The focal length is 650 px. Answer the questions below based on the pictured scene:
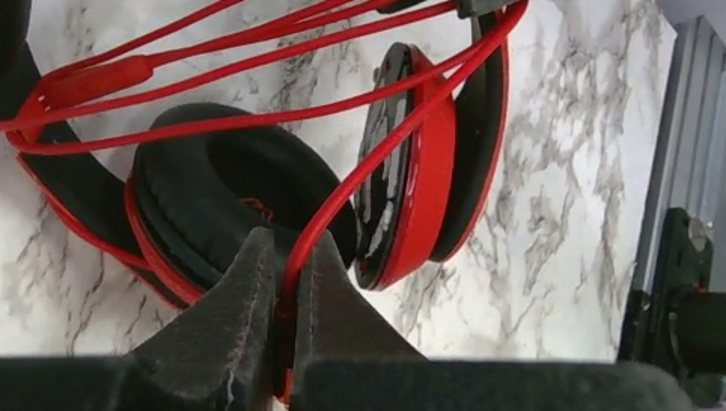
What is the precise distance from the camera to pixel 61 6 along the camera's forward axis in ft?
0.805

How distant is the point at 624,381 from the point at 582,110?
49.0cm

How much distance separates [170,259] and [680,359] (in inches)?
17.76

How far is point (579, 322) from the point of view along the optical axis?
46.1 cm

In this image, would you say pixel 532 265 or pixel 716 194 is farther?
pixel 716 194

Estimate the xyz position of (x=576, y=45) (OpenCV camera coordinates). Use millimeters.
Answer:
(162, -122, 499)

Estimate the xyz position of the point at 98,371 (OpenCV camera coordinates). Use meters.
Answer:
(-0.014, 0.009, 0.034)

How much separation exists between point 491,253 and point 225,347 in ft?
1.107

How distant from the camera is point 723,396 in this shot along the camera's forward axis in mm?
552

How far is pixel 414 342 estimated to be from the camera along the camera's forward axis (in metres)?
0.356

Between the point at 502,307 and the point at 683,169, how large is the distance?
289mm

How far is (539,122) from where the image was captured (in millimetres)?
457

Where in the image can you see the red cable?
(286, 53)

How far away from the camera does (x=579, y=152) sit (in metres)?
0.484

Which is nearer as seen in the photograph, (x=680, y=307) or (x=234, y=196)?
(x=234, y=196)

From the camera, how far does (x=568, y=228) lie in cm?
46.5

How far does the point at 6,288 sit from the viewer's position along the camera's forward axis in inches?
8.90

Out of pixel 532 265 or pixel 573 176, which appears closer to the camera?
pixel 532 265
